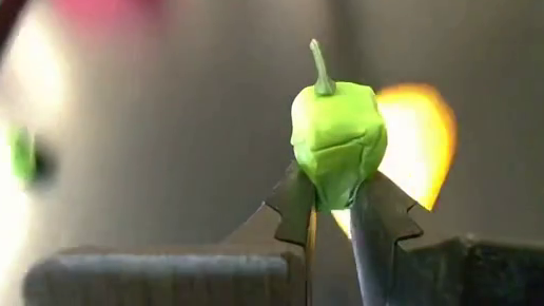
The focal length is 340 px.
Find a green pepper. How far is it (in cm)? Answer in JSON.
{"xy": [337, 138], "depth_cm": 8.3}
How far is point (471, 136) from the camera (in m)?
0.206
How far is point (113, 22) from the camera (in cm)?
32.7
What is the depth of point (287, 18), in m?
0.287
